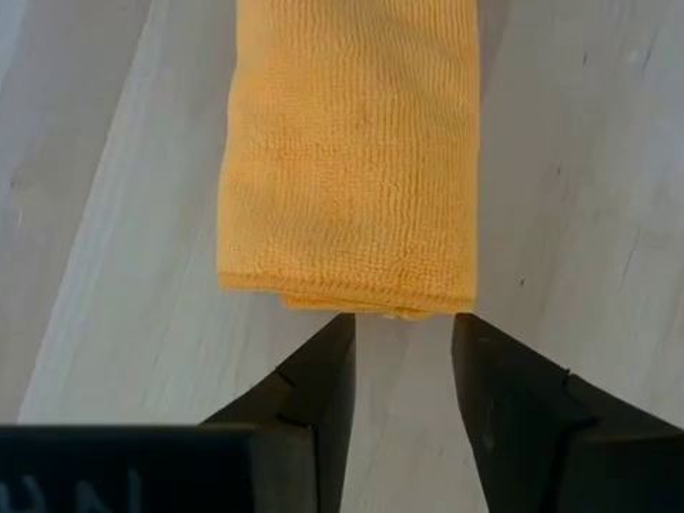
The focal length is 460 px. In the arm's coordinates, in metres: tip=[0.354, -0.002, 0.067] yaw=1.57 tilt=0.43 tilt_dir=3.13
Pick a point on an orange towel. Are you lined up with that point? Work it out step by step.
Orange towel: pixel (349, 184)
Where the gripper would land: (383, 323)
Error right in the picture ~ -0.013 m
Error up in the picture ~ 0.045 m
Picture right, in the arm's axes = (cos(yaw), sin(yaw)) = (cos(1.57), sin(1.57)) = (0.001, 1.000)
Picture up, in the arm's axes = (-sin(yaw), cos(yaw)) = (-1.000, 0.001)
Move = error right * picture right + error up * picture up = -0.013 * (0.001, 1.000) + 0.045 * (-1.000, 0.001) = (-0.045, -0.013) m
Goal = tip + move = (0.354, -0.002) + (-0.045, -0.013) = (0.309, -0.015) m
Length of the move = sqrt((-0.045)**2 + (-0.013)**2) = 0.047 m
Lined up (within 0.02 m)? 0.047 >= 0.02, so no
